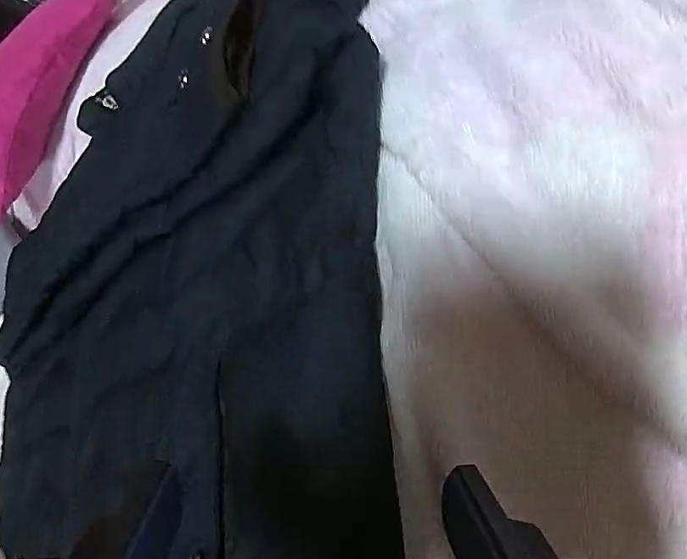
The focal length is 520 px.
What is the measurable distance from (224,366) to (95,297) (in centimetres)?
18.7

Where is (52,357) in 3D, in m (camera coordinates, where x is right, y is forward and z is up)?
(-0.245, 0.389, -0.062)

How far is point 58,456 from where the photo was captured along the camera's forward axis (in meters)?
0.319

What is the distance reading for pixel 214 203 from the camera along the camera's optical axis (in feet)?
0.911

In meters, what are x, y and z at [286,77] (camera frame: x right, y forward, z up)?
(-0.027, 0.250, 0.102)

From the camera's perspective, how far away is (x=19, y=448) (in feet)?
1.223

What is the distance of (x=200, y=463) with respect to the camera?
7.75 inches

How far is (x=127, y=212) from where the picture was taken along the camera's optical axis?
32.3 cm

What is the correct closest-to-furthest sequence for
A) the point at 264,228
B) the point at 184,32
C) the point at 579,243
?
the point at 579,243
the point at 264,228
the point at 184,32

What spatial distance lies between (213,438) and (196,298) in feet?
0.259

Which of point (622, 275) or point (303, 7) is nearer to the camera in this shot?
point (622, 275)

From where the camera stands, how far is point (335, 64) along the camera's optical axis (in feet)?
0.760

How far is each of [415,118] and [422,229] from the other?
5.6cm

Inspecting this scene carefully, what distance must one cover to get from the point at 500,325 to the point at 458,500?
7.5 cm

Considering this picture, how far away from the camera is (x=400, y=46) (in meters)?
0.248

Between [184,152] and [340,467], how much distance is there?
21.9 cm

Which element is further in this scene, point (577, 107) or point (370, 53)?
point (370, 53)

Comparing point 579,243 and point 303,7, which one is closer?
point 579,243

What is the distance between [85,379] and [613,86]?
0.347 m

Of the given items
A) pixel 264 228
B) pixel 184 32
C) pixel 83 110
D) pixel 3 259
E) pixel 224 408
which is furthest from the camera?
pixel 3 259

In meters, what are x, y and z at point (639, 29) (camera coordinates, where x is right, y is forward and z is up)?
(0.116, 0.165, 0.100)

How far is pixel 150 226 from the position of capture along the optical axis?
1.021 ft

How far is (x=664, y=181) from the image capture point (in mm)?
140
